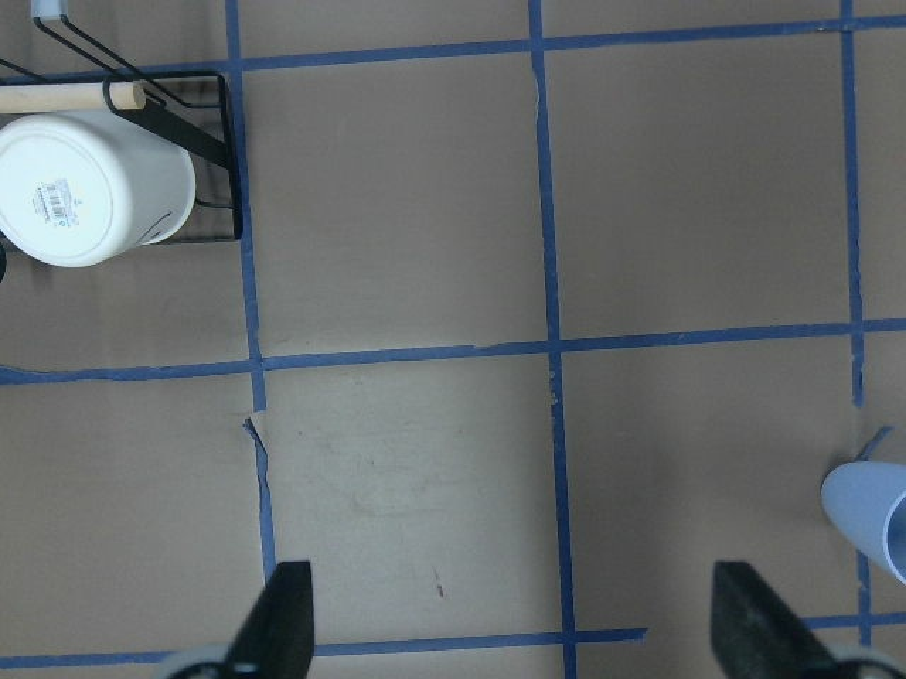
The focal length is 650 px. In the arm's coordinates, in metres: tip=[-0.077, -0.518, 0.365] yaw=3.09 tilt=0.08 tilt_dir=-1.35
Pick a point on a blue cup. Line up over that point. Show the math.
Blue cup: at (864, 494)
Where the gripper would land: (482, 398)
Offset right in the image ≈ 0.267 m
Offset up in the image ≈ -0.061 m
Image right, in the arm's axes = (cos(yaw), sin(yaw)) = (cos(3.09), sin(3.09)) = (-0.999, 0.052)
Image up, in the arm's axes = (-sin(yaw), cos(yaw)) = (-0.052, -0.999)
Move = offset right * image right + offset up * image up = 0.267 * (-0.999, 0.052) + (-0.061) * (-0.052, -0.999) = (-0.264, 0.075) m
Goal = tip + move = (-0.077, -0.518) + (-0.264, 0.075) = (-0.341, -0.443) m
Length of the move = sqrt((-0.264)^2 + 0.075^2) = 0.274 m
Already lined up (within 0.02 m)? 0.274 >= 0.02, so no
